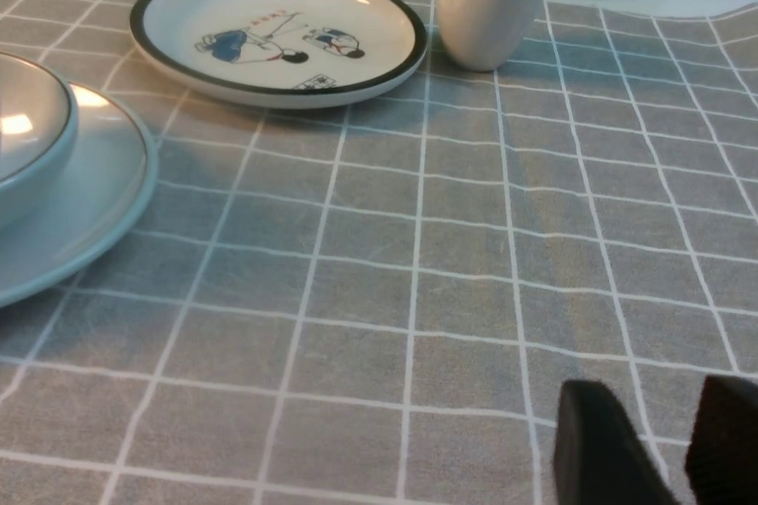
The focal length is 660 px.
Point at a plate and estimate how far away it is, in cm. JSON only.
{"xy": [271, 44], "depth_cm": 45.0}
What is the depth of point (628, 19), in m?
0.57
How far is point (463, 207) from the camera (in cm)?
35.8
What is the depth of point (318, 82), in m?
0.42
